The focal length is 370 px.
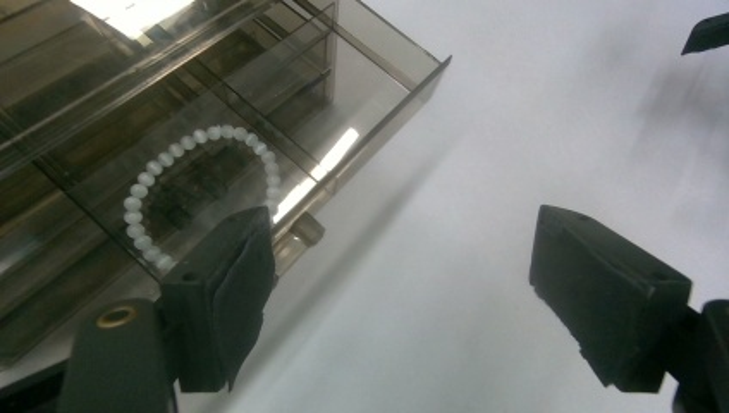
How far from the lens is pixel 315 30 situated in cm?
19.5

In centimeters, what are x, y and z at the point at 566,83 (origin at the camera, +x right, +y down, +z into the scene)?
(16.9, -10.4, 31.2)

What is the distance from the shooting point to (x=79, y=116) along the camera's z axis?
129 mm

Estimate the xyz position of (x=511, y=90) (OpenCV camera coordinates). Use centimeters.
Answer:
(11.8, -9.4, 30.0)

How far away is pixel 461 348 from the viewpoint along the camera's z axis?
0.708 ft

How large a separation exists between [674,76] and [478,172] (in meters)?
0.233

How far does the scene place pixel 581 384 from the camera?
21.8cm

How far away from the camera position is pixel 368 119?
26.9 cm

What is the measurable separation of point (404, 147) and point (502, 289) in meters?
0.115

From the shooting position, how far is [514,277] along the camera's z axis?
0.238 meters

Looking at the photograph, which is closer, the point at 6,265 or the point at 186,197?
the point at 6,265

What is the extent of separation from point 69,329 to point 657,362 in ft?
0.796

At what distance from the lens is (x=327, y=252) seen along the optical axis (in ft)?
0.744

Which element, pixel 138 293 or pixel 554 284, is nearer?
pixel 554 284

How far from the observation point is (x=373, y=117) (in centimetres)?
27.0

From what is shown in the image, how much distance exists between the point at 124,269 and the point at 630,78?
0.413 m

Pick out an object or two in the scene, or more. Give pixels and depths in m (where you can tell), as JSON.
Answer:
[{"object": "small knob", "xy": [303, 231], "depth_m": 0.141}, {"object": "drawer", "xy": [258, 155]}, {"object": "white bead bracelet", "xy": [203, 184]}]
